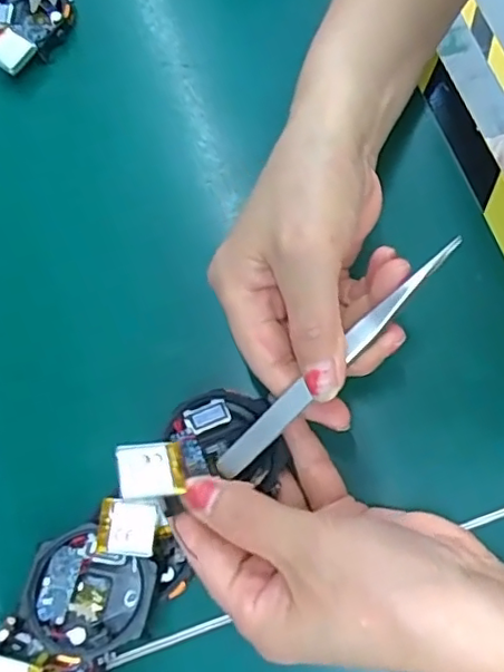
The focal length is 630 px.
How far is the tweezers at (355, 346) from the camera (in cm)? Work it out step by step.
Edges: (220, 476), (460, 237)
True size across the view ≈ 13.2 cm
Size in the image = √((460 − 220)² + (476 − 237)²) = 339 px
Depth = focal length × true size ÷ size in the image = 630 × 13.2 ÷ 339 = 24.5 cm
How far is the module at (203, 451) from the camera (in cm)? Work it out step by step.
Edges: (163, 446), (285, 446)
True size across the view ≈ 4.7 cm
Size in the image = 285 − 163 = 122 px
Depth = focal length × true size ÷ size in the image = 630 × 4.7 ÷ 122 = 24.3 cm
